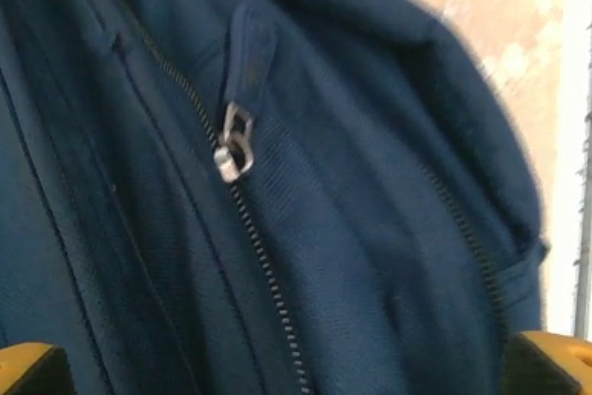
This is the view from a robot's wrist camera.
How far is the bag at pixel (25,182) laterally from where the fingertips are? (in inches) I'd say 2.4 in to the left.
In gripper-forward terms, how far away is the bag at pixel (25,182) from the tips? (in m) Close to 0.052 m.
